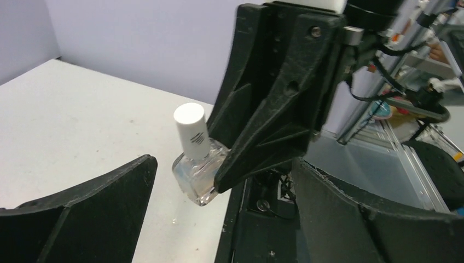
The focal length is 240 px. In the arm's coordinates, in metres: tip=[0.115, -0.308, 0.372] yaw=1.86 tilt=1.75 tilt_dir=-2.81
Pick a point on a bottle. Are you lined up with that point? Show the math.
Bottle: pixel (197, 164)
Going straight down, the gripper lands at: (222, 161)
Gap right in the image ~ -0.016 m
Gap up in the image ~ -0.009 m
Image right, in the arm's axes = (cos(yaw), sin(yaw)) = (cos(1.86), sin(1.86)) = (-0.285, 0.958)
Image up, in the arm's axes = (-sin(yaw), cos(yaw)) = (-0.958, -0.285)
Move = gap right * image right + gap up * image up = -0.016 * (-0.285, 0.958) + (-0.009) * (-0.958, -0.285) = (0.013, -0.013) m
Target = tip + move = (0.115, -0.308) + (0.013, -0.013) = (0.128, -0.321) m
Length of the move = sqrt(0.013**2 + (-0.013)**2) = 0.018 m
Lined up (within 0.02 m)? 0.018 < 0.02, so yes
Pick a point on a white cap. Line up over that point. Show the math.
White cap: pixel (189, 113)
Going straight down, the gripper lands at: (222, 161)
Gap right in the image ~ -0.025 m
Gap up in the image ~ -0.005 m, after correcting for the viewing angle (in raw pixels, the point is above the landing spot)
Image right, in the arm's axes = (cos(yaw), sin(yaw)) = (cos(1.86), sin(1.86)) = (-0.285, 0.958)
Image up, in the arm's axes = (-sin(yaw), cos(yaw)) = (-0.958, -0.285)
Move = gap right * image right + gap up * image up = -0.025 * (-0.285, 0.958) + (-0.005) * (-0.958, -0.285) = (0.012, -0.023) m
Target = tip + move = (0.115, -0.308) + (0.012, -0.023) = (0.127, -0.331) m
Length of the move = sqrt(0.012**2 + (-0.023)**2) = 0.026 m
Lined up already (within 0.02 m)? 0.026 >= 0.02, so no
